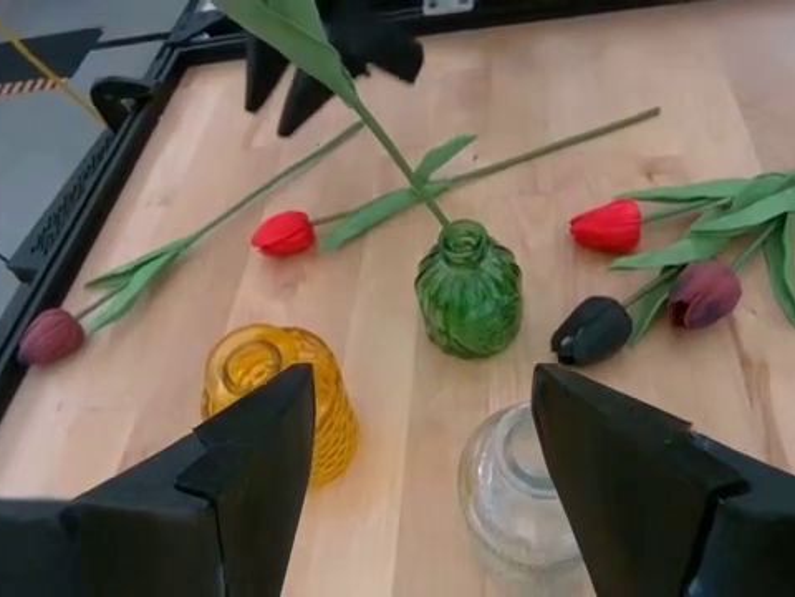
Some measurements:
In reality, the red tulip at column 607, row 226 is 0.029 m wide.
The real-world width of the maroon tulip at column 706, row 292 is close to 0.033 m.
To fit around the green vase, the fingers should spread 0.061 m.
